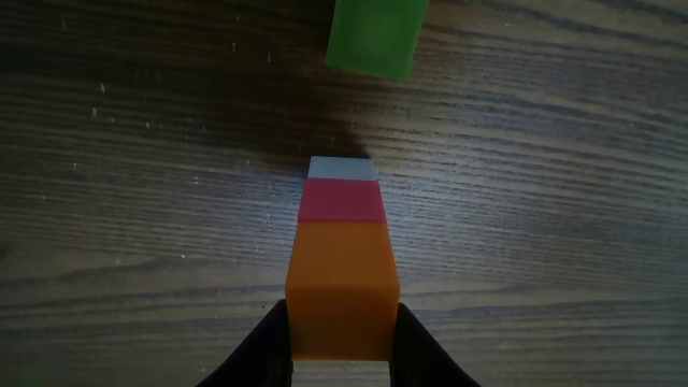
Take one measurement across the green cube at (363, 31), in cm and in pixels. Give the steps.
Physical span ≈ 2.5 cm
Edge pixels: (331, 25), (418, 41)
Apparent span = √((418 - 331)² + (41 - 25)²) = 88 px
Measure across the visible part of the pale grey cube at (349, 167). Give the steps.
Physical span ≈ 2.5 cm
Edge pixels: (310, 166), (374, 169)
Apparent span = √((374 - 310)² + (169 - 166)²) = 64 px
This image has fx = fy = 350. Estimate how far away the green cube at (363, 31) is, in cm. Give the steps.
Depth = focal length × physical span / apparent span = 350 × 2.5 / 88 = 9.9 cm
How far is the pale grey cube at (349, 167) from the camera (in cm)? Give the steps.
Depth = focal length × physical span / apparent span = 350 × 2.5 / 64 = 13.7 cm
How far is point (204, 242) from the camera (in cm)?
16.3
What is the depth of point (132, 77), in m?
0.130
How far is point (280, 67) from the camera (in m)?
0.129
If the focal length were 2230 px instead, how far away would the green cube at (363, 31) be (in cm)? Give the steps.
Depth = focal length × physical span / apparent span = 2230 × 2.5 / 88 = 63.4 cm
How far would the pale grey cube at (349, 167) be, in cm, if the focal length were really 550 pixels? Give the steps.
Depth = focal length × physical span / apparent span = 550 × 2.5 / 64 = 21.5 cm
